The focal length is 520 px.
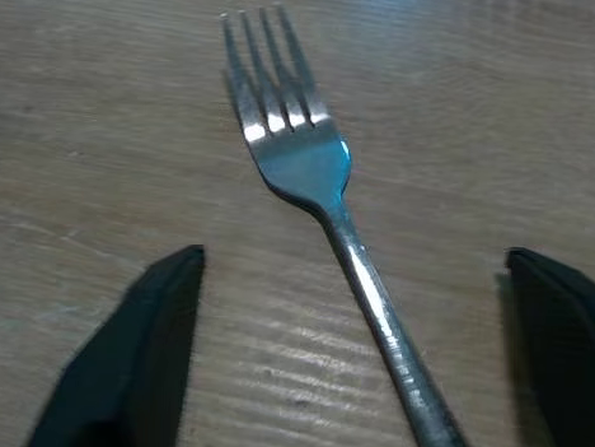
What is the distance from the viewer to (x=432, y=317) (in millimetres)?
107

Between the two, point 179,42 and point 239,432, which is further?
point 179,42

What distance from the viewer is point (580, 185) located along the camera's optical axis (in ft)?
0.404

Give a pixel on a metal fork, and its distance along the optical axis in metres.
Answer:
(318, 205), 0.113 metres

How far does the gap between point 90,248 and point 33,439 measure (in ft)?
0.173

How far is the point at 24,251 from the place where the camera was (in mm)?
112

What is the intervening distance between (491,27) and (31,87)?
0.405 ft

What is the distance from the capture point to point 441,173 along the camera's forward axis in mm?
123

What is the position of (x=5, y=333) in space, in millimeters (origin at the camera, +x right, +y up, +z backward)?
(-56, -21, -104)

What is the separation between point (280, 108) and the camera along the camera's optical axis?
4.94 inches

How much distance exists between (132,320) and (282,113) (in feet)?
0.213

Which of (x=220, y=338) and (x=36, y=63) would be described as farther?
(x=36, y=63)

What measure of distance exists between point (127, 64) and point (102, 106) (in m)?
0.014

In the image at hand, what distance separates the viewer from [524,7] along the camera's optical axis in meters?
0.150

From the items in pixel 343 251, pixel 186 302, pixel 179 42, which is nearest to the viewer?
pixel 186 302

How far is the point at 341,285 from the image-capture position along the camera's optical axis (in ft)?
0.363

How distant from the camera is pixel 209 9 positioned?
0.144 m

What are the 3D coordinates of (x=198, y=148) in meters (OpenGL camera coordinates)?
(-0.023, 0.018, -0.124)
